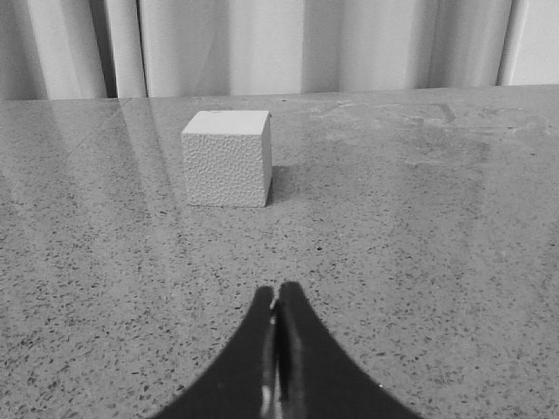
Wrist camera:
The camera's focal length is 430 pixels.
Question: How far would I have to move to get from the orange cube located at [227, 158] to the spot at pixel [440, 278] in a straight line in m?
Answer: 0.164

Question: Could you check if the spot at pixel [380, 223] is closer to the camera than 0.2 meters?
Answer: no

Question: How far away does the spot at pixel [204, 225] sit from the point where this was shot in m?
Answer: 0.310

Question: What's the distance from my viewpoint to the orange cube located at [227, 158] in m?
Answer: 0.314

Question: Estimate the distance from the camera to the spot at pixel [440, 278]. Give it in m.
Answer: 0.250

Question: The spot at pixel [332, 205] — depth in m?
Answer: 0.331

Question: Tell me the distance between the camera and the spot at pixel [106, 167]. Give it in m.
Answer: 0.411

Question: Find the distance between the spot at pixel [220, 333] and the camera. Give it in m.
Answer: 0.216

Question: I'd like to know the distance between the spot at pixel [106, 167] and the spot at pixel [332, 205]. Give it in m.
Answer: 0.222

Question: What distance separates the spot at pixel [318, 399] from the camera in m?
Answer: 0.065

